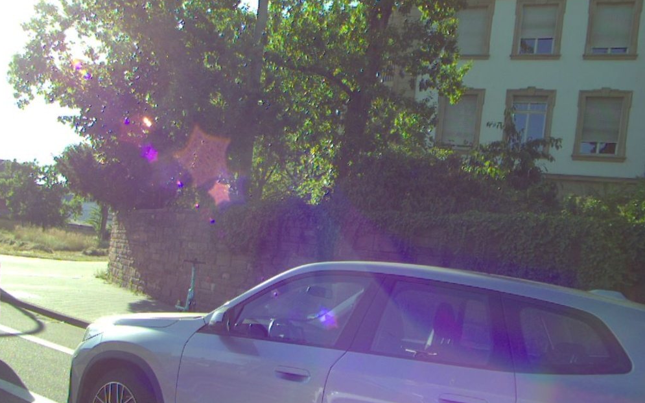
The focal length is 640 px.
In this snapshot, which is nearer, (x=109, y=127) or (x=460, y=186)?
(x=460, y=186)

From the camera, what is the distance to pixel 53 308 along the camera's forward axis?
1253cm

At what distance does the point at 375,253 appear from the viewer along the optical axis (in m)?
11.6

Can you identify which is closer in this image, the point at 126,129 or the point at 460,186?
the point at 460,186

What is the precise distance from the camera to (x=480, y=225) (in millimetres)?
10438

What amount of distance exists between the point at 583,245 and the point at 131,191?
45.1 feet

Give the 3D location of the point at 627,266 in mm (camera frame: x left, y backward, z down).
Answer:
(-4088, -9223, 881)

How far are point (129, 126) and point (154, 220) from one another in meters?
3.20

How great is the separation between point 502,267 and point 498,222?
0.67 metres

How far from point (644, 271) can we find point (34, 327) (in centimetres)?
943

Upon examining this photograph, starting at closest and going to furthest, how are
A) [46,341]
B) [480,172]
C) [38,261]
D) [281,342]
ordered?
1. [281,342]
2. [46,341]
3. [480,172]
4. [38,261]

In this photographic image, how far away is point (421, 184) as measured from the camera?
38.3 feet

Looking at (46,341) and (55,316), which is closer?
(46,341)

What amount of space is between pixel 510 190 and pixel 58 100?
42.5 feet

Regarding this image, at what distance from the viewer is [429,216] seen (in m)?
11.1

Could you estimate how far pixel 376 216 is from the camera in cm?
1162

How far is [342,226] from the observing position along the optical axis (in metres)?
12.0

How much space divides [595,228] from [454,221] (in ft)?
6.70

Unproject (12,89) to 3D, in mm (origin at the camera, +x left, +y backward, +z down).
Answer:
(7326, -14653, -2560)

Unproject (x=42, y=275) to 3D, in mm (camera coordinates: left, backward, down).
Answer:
(9732, -21154, 2419)

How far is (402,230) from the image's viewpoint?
11238 millimetres

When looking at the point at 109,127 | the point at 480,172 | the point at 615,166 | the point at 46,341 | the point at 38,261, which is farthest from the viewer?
the point at 615,166

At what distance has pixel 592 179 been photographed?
2983cm
